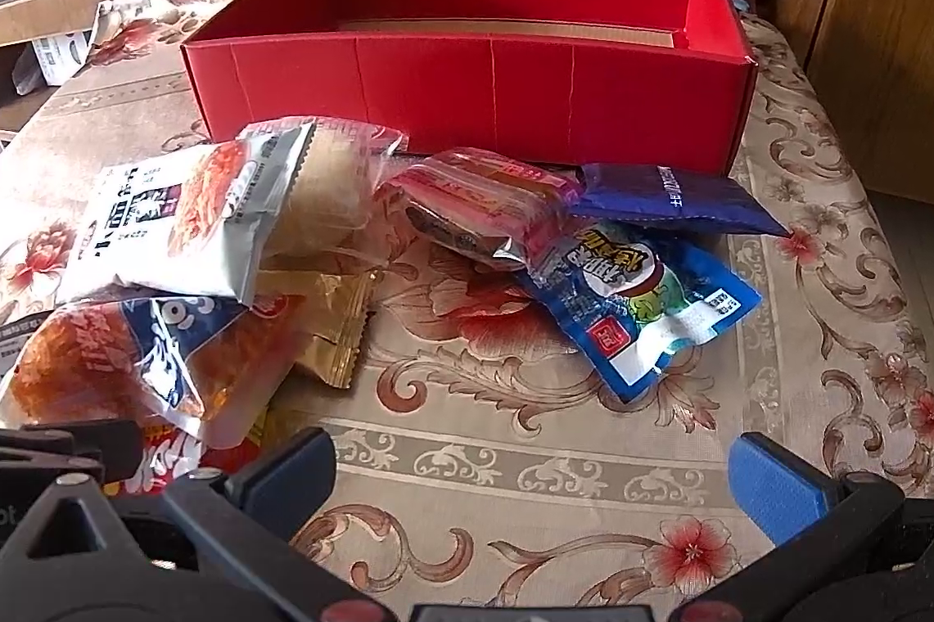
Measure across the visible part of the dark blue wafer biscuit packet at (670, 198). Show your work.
True size ≈ 7.4 cm
Edges: (583, 184), (771, 216)
Apparent size = √((771 − 583)² + (216 − 184)²) = 191 px
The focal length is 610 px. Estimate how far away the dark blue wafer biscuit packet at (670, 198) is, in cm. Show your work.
Distance = focal length × true size ÷ apparent size = 610 × 7.4 ÷ 191 = 23.6 cm
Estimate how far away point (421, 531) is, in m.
0.184
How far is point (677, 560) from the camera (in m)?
0.180
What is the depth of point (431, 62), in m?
0.261
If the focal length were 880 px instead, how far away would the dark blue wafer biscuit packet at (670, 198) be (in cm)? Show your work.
Distance = focal length × true size ÷ apparent size = 880 × 7.4 ÷ 191 = 34.1 cm
